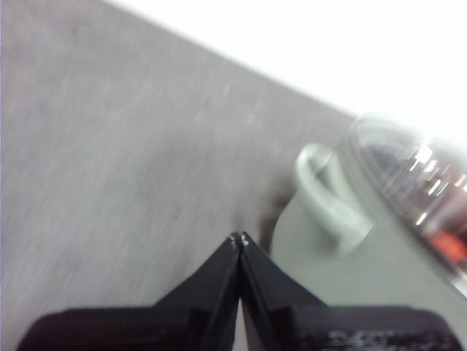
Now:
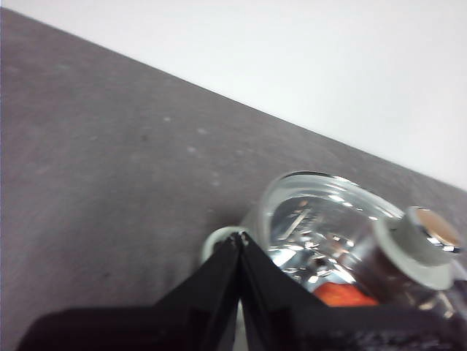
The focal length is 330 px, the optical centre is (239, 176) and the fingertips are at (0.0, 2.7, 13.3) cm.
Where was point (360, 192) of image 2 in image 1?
[448, 144]
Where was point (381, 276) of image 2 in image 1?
out of view
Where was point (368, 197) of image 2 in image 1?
[457, 151]
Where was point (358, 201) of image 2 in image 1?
[447, 157]
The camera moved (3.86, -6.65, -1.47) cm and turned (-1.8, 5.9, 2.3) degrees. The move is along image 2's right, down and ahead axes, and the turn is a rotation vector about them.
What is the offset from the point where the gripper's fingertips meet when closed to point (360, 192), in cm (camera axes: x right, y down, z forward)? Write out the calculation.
Same point in image 1: (448, 144)
Lens distortion: small
Corrected for the turn = (448, 144) rotated by (1.8, -5.9, -2.3) degrees = (402, 128)
Disparity in y = 128 − 192 = -64 px
Pixels from centre = 128 − 176 = -48 px
Depth = (focal length × move down − pixels from centre × move ahead) / disparity = (330 × (-6.65) − (-48) × (-1.47)) / (-64) = (-2194.5 − 70.56) / (-64) = -2265.06 / (-64) = 35.4 cm
Right of the camera = (x − centre x) × depth / focal length = (360 − 239) × 35.4 / 330 = 13.0 cm
Down from the camera = (y − centre y) × depth / focal length = (192 − 176) × 35.4 / 330 = 1.7 cm
From the fingertips = (right, down, depth) − fingertips = (13.0, 1.7, 35.4) − (0.0, 2.7, 13.3) = (13.0, -1.0, 22.1) cm
Would the fingertips close on that exact spot? no
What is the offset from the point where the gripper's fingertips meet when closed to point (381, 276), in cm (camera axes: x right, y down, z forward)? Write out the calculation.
Same point in image 1: out of view, so can't triangulate
Depth ≈ 26.8 cm
Right of the camera = (x − centre x) × depth / focal length = (381 − 239) × 26.8 / 330 = 11.5 cm
Down from the camera = (y − centre y) × depth / focal length = (276 − 176) × 26.8 / 330 = 8.1 cm
From the fingertips = (right, down, depth) − fingertips = (11.5, 8.1, 26.8) − (0.0, 2.7, 13.3) = (11.5, 5.4, 13.5) cm
Would the fingertips close on that exact spot? no
